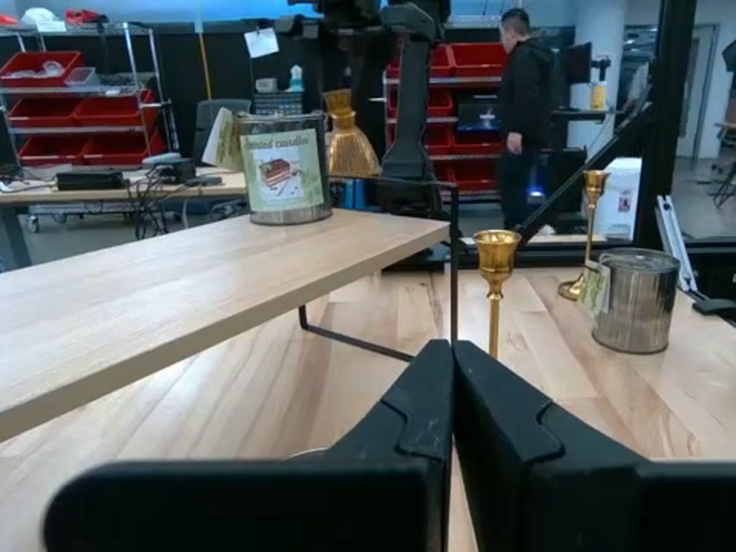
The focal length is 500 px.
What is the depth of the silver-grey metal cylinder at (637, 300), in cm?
48.6
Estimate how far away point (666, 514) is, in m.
0.035
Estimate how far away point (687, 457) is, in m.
0.355
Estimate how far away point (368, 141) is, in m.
0.568
